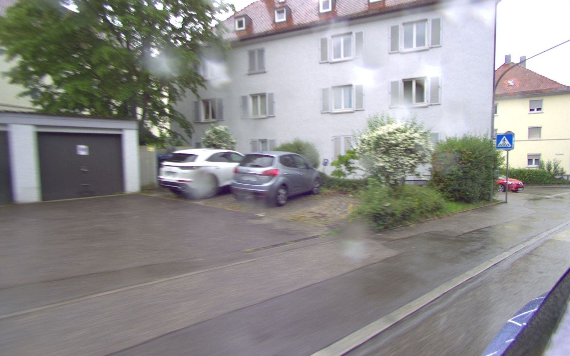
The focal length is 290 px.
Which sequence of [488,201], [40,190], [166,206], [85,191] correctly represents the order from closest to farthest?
[166,206] < [40,190] < [85,191] < [488,201]

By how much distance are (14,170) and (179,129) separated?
12.6 metres

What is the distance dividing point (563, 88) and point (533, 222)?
102ft

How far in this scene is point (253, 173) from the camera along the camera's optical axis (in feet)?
29.0

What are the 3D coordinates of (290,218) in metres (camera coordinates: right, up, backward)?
(0.22, -1.05, -7.31)

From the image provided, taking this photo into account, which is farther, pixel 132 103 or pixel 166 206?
pixel 132 103

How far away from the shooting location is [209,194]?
9.91m

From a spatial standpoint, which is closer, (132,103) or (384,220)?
(384,220)

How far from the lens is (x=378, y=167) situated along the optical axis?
822cm

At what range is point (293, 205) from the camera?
8.90m

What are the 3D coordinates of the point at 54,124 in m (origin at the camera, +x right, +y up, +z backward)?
(-7.13, 1.53, -9.28)

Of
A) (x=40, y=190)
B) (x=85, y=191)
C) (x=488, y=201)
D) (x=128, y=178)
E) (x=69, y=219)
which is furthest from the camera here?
(x=488, y=201)

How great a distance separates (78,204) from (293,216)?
6.32m

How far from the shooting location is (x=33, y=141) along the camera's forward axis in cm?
897

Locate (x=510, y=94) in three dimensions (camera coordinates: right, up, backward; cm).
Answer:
(2458, 825, -3155)

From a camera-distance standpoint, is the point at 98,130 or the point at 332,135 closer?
the point at 98,130

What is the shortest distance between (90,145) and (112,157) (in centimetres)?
76

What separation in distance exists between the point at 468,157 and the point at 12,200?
15363 millimetres

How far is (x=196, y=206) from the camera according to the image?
841 centimetres

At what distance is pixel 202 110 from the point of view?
66.1 ft

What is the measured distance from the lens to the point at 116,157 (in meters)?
10.7

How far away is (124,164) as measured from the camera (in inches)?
423

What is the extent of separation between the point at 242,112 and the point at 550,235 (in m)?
15.7
